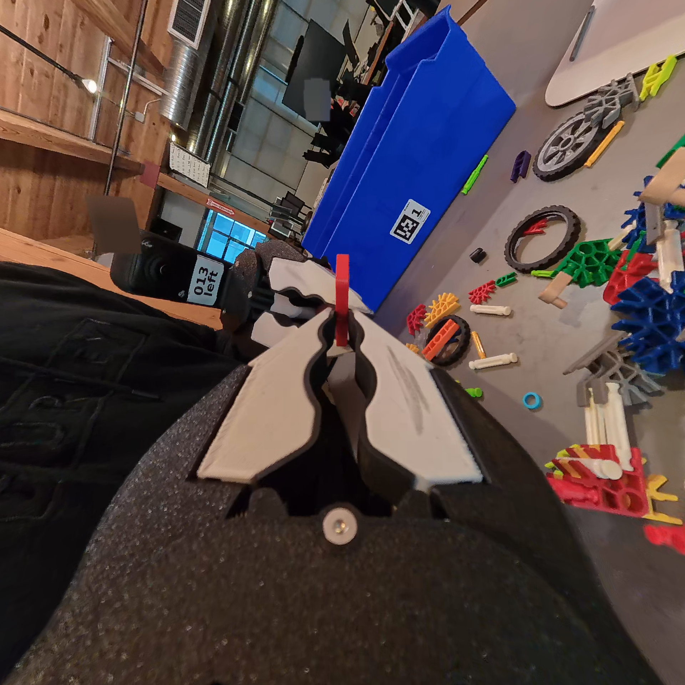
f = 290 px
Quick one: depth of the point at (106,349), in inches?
approx. 10.3 in
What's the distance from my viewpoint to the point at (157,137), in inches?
approx. 165.8 in
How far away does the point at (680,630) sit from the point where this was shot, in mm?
approx. 97 mm
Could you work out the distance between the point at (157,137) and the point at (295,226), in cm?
approx. 230.1 cm
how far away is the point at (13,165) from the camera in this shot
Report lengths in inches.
approx. 106.4 in
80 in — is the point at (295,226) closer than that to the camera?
no
